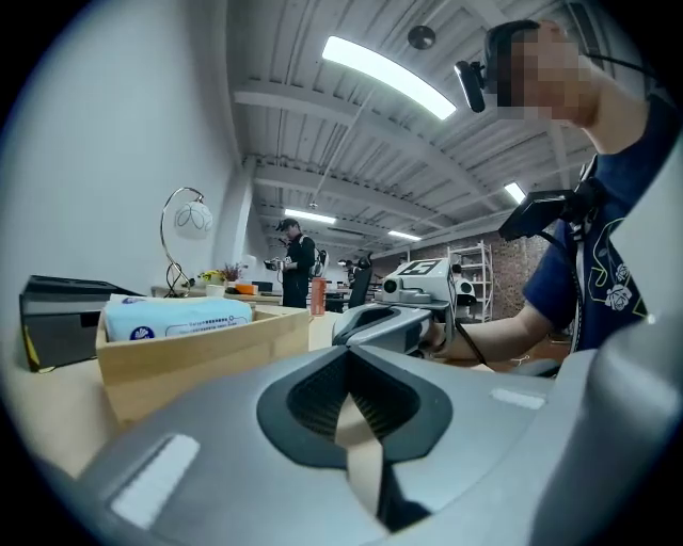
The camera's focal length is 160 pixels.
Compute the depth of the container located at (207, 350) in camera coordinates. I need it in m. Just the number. 0.092
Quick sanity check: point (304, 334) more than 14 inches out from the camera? No
